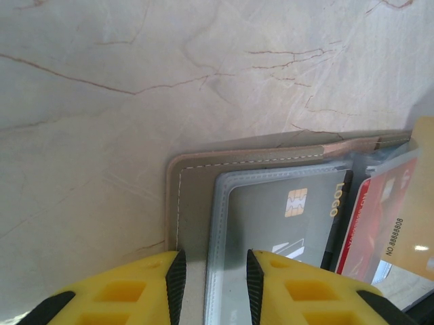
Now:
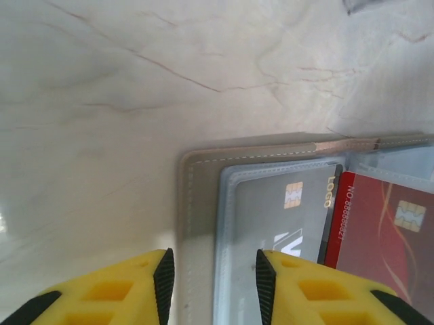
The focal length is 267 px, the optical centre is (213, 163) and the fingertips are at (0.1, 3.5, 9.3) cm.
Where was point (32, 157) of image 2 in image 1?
out of view
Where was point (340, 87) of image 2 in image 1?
[305, 72]
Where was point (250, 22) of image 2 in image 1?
out of view
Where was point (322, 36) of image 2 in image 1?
[276, 5]
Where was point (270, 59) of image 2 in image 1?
[204, 44]
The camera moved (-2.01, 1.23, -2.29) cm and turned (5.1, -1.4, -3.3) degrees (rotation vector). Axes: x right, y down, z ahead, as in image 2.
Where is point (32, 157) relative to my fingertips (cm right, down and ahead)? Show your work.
Match in image 1: out of view, so can't triangulate
Estimated depth ~ 7.5 cm
Right of the camera = (x - centre x) * depth / focal length = (32 - 213) * 7.5 / 267 = -5.1 cm
Down from the camera = (y - centre y) * depth / focal length = (157 - 163) * 7.5 / 267 = -0.2 cm
From the fingertips = (right, down, depth) - fingertips = (-5.1, -0.2, 7.5) - (0.1, 3.5, 9.3) = (-5.2, -3.7, -1.8) cm
Would closing now pinch that exact spot? no
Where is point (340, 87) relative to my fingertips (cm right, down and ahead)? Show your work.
Match in image 1: (305, 72)
Lens distortion: small
Without the rotation = (305, 72) rotated by (-5.1, 1.4, 3.3) degrees = (314, 103)
Shift in x = 314 - 340 = -26 px
Pixels from centre = 314 - 213 = 101 px
Depth = (focal length * move right - pixels from centre * move ahead) / shift = (267 * (-2.01) - 101 * (-2.29)) / (-26) = (-536.67 - (-231.29)) / (-26) = -305.38 / (-26) = 11.7 cm
Right of the camera = (x - centre x) * depth / focal length = (340 - 213) * 11.7 / 267 = 5.6 cm
Down from the camera = (y - centre y) * depth / focal length = (87 - 163) * 11.7 / 267 = -3.3 cm
From the fingertips = (right, down, depth) - fingertips = (5.6, -3.3, 11.7) - (0.1, 3.5, 9.3) = (5.5, -6.8, 2.4) cm
Would closing now pinch that exact spot? no
